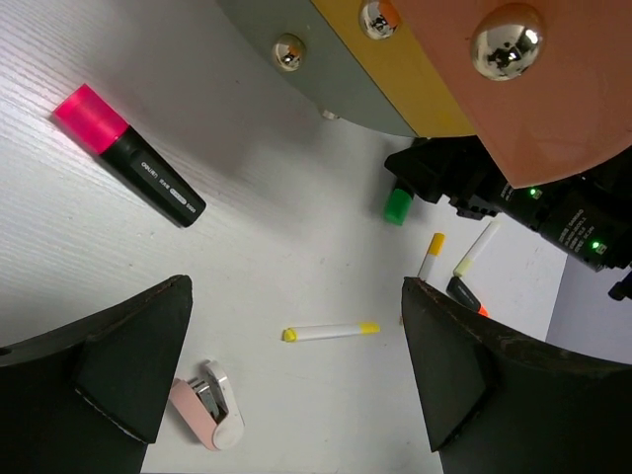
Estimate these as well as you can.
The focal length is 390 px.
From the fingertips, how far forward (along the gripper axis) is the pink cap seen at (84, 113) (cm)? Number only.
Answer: 11.3
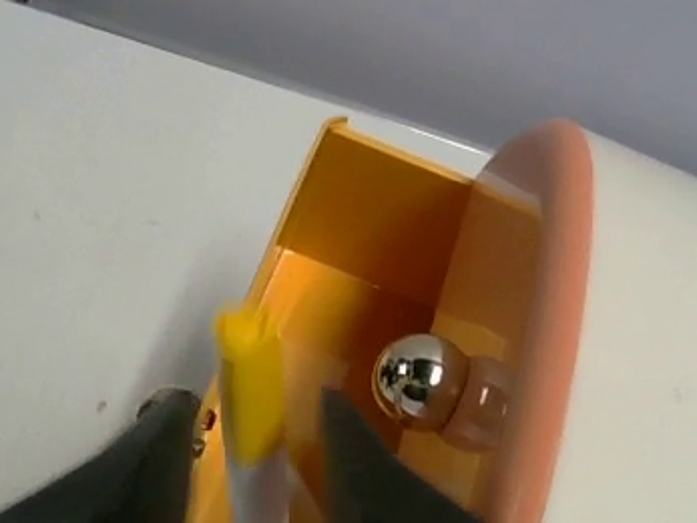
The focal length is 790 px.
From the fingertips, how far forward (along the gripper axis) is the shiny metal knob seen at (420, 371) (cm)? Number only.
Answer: 2.4
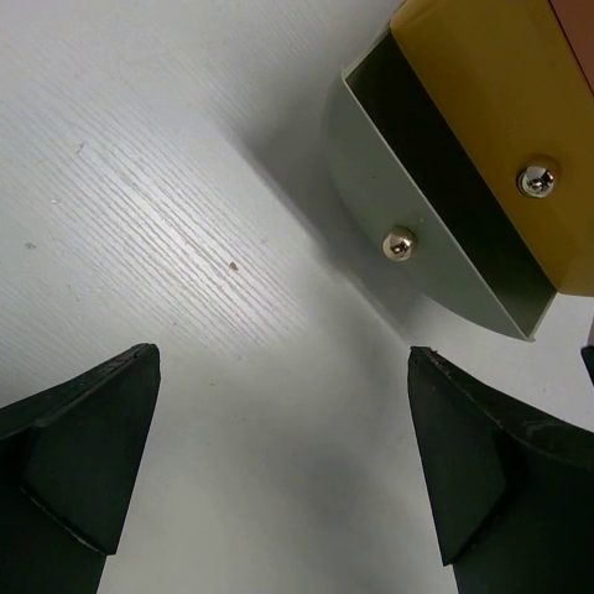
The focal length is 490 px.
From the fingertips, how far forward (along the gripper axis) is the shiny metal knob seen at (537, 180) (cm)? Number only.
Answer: 13.5
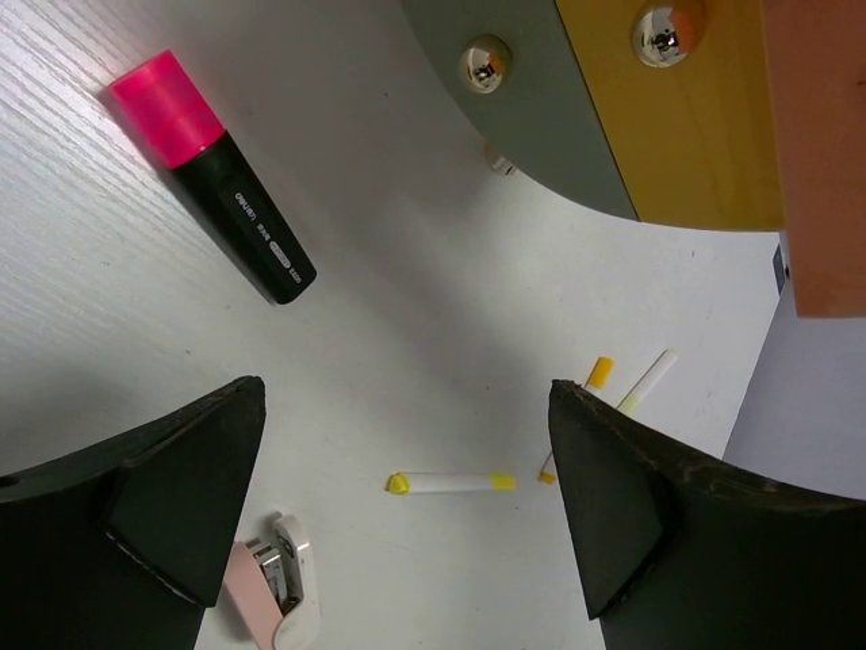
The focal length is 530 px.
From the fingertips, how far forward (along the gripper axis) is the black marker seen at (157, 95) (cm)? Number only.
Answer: 9.6
